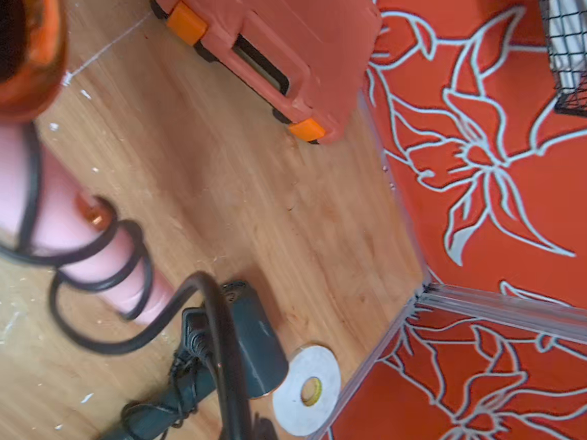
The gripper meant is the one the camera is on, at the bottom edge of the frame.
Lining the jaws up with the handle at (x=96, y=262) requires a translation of 3.0 inches to the left and 0.2 inches up.
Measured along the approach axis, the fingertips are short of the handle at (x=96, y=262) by 3.3 inches.
